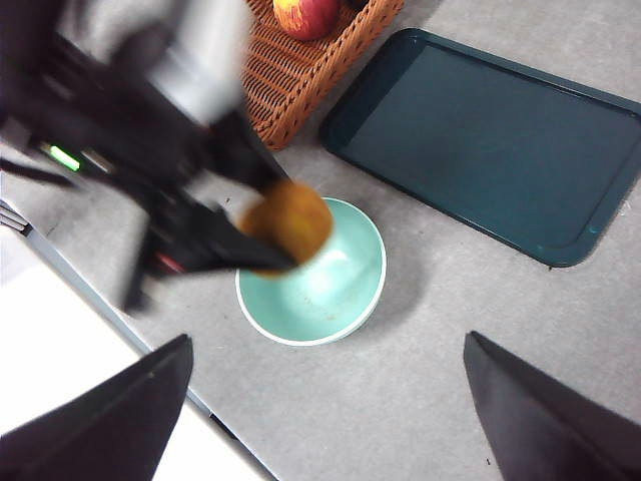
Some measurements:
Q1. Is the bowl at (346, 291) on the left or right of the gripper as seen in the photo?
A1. right

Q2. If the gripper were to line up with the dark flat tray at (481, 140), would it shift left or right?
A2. right

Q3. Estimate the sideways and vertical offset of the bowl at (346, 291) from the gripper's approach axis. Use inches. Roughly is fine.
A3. right by 1 inch / down by 4 inches

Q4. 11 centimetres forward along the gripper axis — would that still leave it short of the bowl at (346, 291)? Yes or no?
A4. yes

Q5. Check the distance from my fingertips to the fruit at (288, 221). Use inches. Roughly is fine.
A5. 6 inches

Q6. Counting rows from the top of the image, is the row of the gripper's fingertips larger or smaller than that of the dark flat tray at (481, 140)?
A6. larger

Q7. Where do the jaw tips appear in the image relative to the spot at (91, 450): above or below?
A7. above

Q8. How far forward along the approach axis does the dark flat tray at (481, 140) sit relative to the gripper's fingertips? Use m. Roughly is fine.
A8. 0.31 metres

